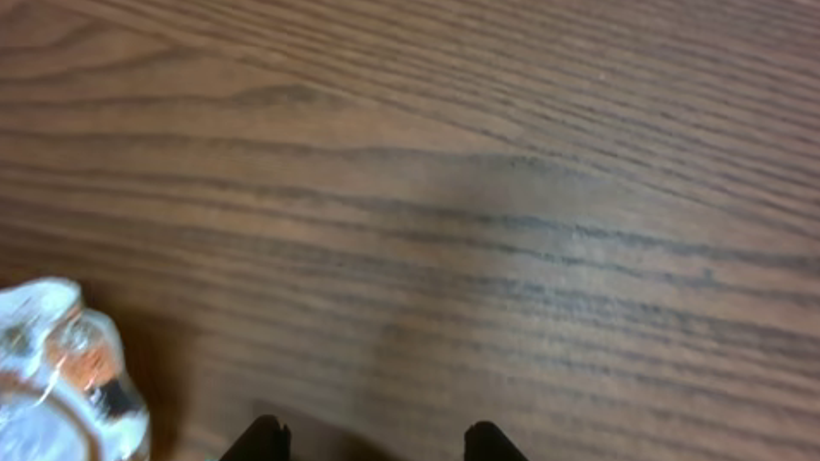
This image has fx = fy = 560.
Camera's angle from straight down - 8 deg
